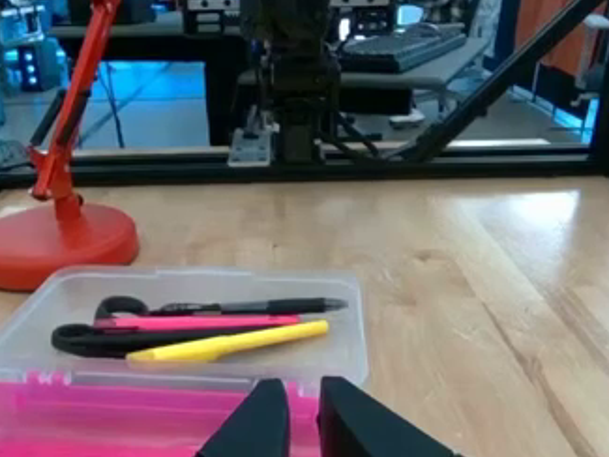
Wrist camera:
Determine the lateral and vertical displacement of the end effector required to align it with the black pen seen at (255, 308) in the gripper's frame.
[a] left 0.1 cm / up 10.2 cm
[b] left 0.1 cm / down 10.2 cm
b
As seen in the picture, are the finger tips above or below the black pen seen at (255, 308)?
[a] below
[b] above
a
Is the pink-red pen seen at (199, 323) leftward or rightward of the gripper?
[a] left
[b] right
a
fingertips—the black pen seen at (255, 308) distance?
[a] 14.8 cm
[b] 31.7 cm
b
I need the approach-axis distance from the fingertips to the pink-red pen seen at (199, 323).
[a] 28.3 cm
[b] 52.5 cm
a
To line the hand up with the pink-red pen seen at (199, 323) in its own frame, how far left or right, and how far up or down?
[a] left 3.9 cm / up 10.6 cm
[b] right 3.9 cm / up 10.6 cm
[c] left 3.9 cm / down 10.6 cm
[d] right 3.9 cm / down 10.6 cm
c
